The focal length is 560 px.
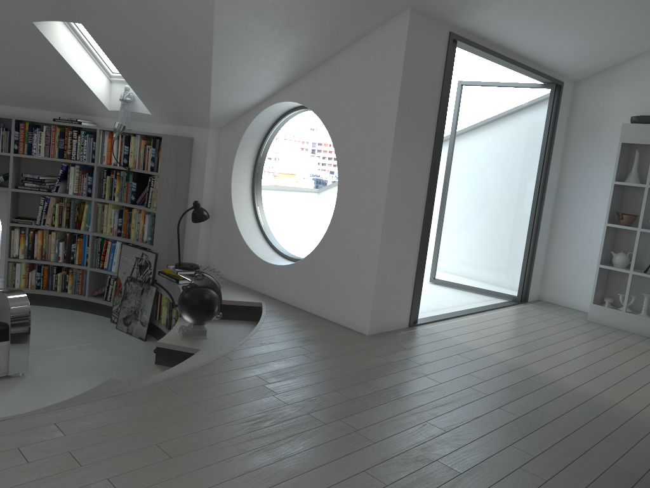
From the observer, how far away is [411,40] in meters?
4.11

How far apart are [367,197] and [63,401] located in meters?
2.58

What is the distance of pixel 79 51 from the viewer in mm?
5708

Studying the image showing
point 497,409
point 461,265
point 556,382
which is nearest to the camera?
point 497,409

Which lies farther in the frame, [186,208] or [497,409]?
[186,208]

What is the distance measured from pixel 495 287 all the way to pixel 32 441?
26279 millimetres

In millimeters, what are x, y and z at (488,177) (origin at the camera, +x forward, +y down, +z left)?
(27107, -2382, -7875)

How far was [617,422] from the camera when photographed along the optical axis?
3.25 m

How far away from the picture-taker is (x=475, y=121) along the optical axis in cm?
3809

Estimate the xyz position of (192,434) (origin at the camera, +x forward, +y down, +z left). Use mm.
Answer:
(2546, 939, 599)

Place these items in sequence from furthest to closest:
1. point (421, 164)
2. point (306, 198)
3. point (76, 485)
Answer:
point (306, 198), point (421, 164), point (76, 485)

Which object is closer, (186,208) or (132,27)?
(132,27)

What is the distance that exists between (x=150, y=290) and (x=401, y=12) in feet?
11.6

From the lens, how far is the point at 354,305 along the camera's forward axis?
4.44m

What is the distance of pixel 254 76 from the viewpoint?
4701 mm

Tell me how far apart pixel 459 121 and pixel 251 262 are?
115 ft

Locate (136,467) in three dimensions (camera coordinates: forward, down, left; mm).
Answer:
(2242, 959, 750)

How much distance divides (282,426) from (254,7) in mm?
2626

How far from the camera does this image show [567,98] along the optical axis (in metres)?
6.12

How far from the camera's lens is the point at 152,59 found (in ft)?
16.0

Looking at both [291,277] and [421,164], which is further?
[291,277]

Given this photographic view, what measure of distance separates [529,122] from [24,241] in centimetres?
2458

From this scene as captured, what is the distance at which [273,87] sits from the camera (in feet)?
16.3
